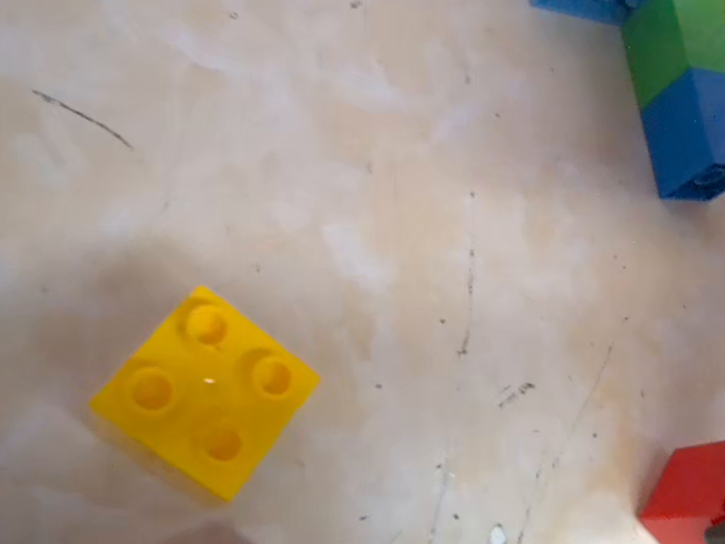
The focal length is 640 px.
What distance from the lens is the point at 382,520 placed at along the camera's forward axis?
18.2cm

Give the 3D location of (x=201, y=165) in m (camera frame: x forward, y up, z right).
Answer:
(0.203, 0.027, -0.041)

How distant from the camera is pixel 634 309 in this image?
0.233 meters

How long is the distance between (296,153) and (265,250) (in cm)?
3.2

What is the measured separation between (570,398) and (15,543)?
156 mm

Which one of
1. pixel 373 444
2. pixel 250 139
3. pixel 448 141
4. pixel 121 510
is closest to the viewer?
pixel 121 510

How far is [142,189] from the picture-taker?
0.196 metres

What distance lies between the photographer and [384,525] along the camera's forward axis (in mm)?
181

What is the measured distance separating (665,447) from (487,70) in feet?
0.489

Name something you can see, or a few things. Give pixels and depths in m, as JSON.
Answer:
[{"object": "yellow square brick", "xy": [206, 390], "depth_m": 0.144}]

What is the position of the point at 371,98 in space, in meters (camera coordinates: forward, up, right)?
(0.227, 0.053, 0.006)

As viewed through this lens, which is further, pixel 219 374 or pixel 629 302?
pixel 629 302

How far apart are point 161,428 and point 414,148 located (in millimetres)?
125

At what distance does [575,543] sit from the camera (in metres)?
0.194

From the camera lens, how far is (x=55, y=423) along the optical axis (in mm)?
171

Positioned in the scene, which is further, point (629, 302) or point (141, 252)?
point (629, 302)

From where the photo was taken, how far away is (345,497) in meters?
0.181

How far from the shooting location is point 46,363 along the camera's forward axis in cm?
17.5
